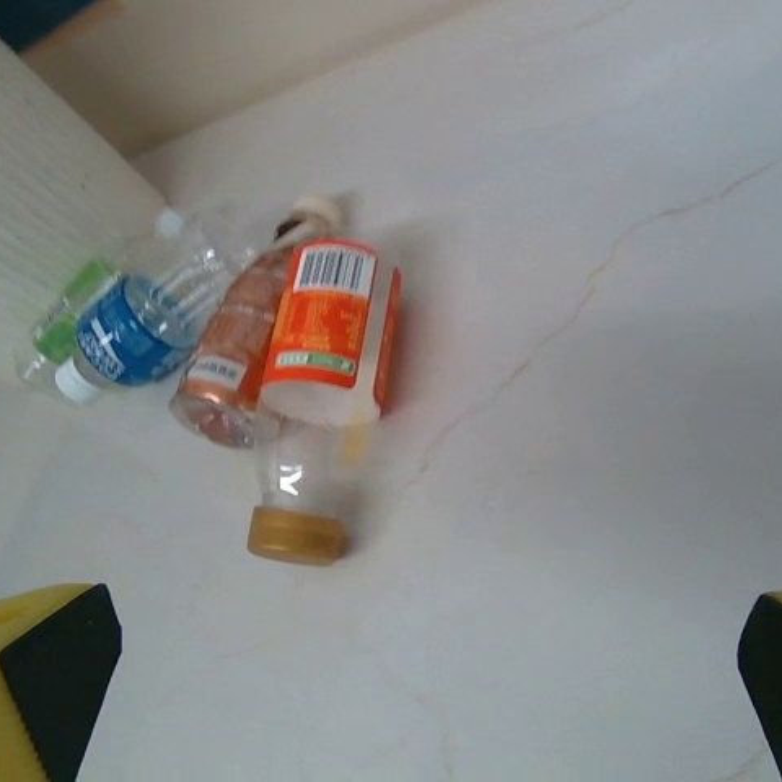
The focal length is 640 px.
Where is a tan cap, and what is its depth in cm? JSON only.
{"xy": [287, 536], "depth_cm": 26.6}
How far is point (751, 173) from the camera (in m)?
0.276
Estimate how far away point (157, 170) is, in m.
0.635
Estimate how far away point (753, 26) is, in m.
0.313
